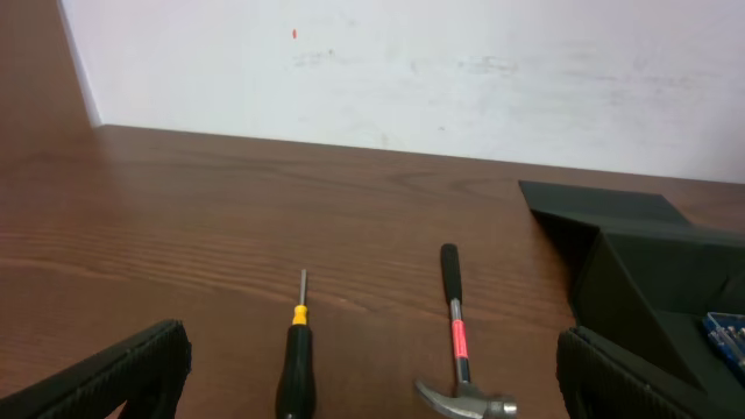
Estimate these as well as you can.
If the gripper moves 7 cm in the direction it points, is it still short of the screwdriver seen at (296, 390), or not?
=> Yes
How should the TCP move vertically in its camera image, up or down, to point straight at the screwdriver seen at (296, 390)?
=> Down
In this wrist-cam shot, is the screwdriver seen at (296, 390) on the left or the right side of the fingers?
=> Left
